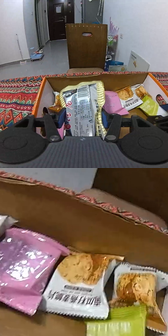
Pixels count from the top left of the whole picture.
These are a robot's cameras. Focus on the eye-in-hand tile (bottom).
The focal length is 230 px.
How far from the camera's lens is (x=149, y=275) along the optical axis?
206 mm

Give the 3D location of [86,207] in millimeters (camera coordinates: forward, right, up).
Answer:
(219, 1, 43)

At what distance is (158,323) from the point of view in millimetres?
185

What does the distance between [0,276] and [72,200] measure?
9.6 centimetres

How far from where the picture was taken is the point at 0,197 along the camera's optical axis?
0.802ft

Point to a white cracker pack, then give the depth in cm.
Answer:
(80, 286), 20.7 cm

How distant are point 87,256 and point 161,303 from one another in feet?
0.29

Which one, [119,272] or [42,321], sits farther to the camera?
[119,272]

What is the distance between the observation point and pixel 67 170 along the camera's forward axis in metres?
2.10

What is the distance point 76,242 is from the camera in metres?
0.24

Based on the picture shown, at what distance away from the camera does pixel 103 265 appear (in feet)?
0.71

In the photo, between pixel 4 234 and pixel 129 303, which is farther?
pixel 4 234

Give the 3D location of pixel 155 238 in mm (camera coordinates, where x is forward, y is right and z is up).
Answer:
(210, 66, 14)

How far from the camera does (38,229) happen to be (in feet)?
0.81

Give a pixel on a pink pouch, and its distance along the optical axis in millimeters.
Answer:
(15, 270), 203 millimeters

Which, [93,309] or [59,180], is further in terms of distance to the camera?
[59,180]

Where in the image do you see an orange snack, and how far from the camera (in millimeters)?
(139, 286), 195 millimeters

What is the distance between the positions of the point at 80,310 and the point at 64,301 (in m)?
0.02

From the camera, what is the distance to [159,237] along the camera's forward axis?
0.21m

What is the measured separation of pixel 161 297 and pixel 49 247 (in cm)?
12.6
